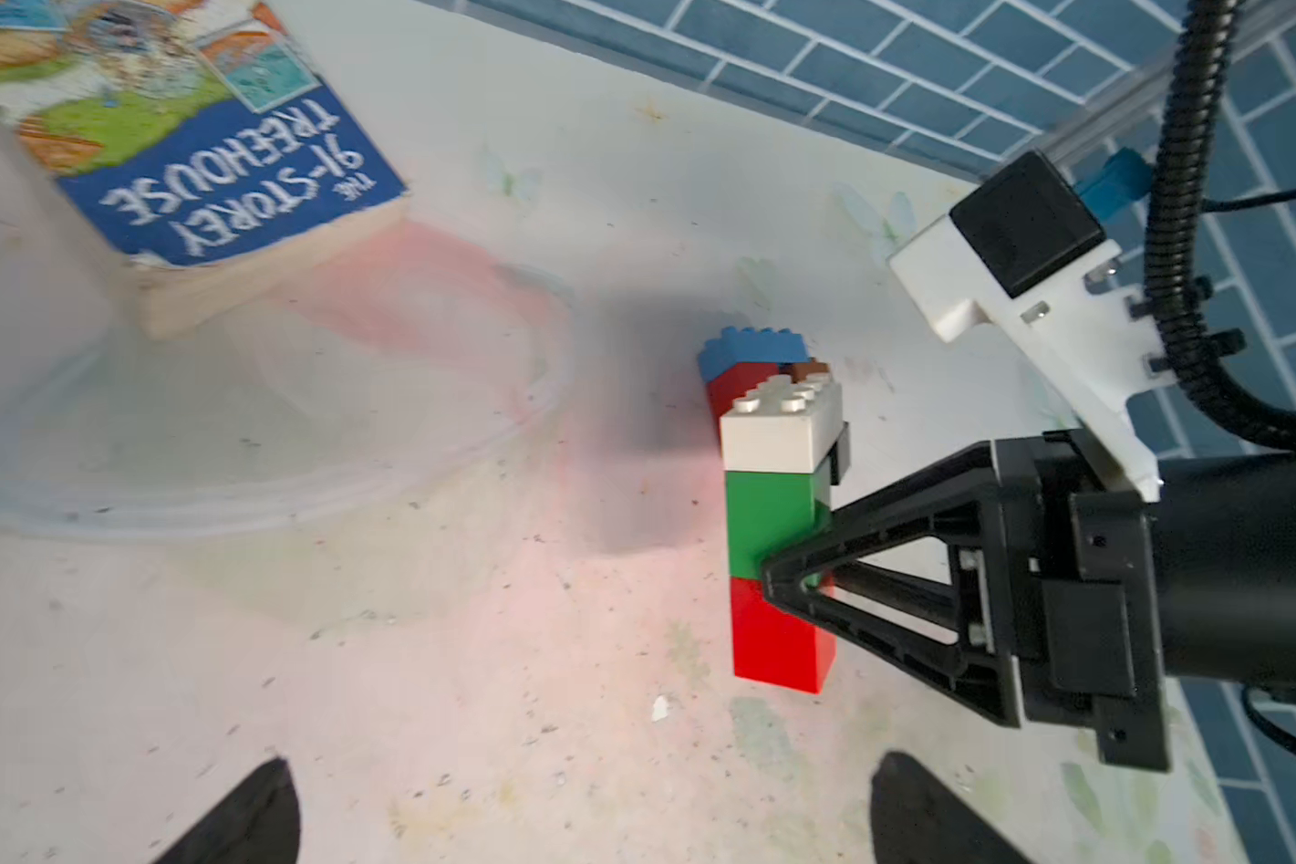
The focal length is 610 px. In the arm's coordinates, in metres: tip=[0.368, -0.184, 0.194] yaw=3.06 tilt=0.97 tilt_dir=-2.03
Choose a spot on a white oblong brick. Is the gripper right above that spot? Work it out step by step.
White oblong brick: pixel (776, 423)
Where the gripper would land: (364, 723)
Offset right in the picture ≈ 0.103 m
Offset up in the picture ≈ 0.091 m
Picture right, in the arm's axes = (cos(yaw), sin(yaw)) = (cos(3.06), sin(3.06)) = (-0.997, 0.082)
Picture up, in the arm's axes = (-sin(yaw), cos(yaw)) = (-0.082, -0.997)
Move = offset right * picture right + offset up * picture up = 0.103 * (-0.997, 0.082) + 0.091 * (-0.082, -0.997) = (-0.110, -0.082) m
Target = tip + move = (0.368, -0.184) + (-0.110, -0.082) = (0.258, -0.266) m
Distance to move = sqrt((-0.110)^2 + (-0.082)^2) = 0.137 m
Lined up (within 0.02 m)? 0.137 >= 0.02, so no
